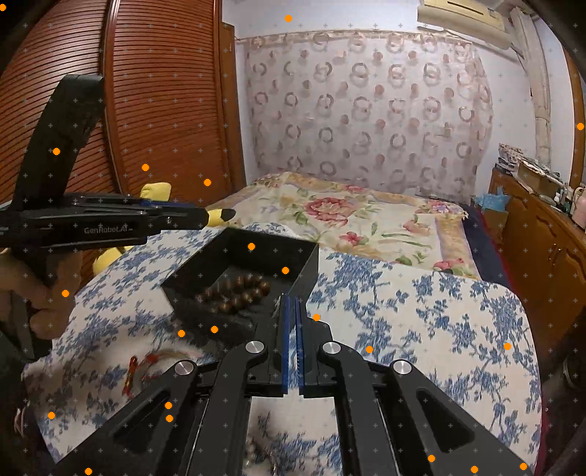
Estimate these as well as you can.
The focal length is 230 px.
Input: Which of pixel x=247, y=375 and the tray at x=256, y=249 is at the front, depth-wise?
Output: pixel x=247, y=375
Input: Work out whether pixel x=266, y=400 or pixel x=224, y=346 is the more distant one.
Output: pixel x=224, y=346
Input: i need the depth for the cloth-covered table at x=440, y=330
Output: approx. 19.7 cm
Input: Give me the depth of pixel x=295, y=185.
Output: approx. 136.3 cm
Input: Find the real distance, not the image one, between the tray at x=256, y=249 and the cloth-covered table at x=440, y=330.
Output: approx. 24.3 cm
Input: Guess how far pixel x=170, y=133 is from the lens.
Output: approx. 85.8 cm
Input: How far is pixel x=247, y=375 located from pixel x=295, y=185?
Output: approx. 136.4 cm
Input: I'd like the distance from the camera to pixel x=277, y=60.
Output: approx. 158.9 cm
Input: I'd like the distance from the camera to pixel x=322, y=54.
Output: approx. 144.1 cm
